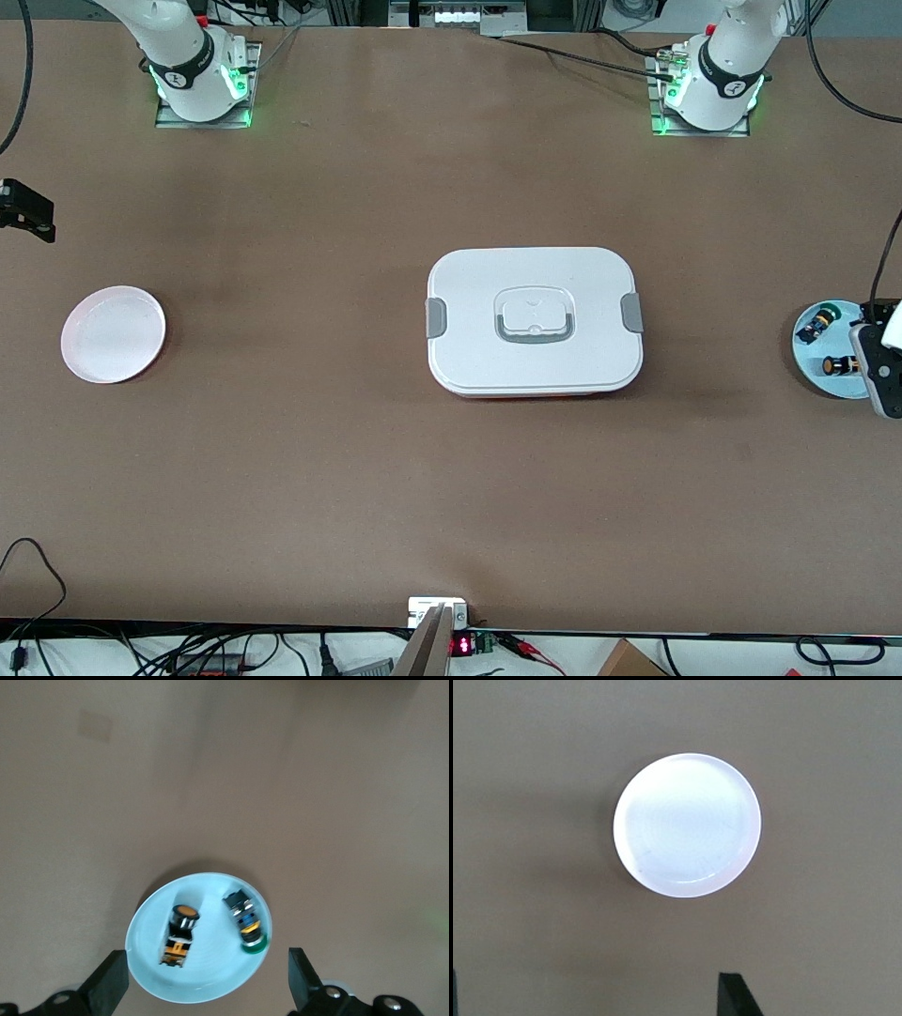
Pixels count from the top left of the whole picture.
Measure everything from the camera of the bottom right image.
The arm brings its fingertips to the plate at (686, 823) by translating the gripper 0.10 m right, 0.01 m up and 0.41 m forward.
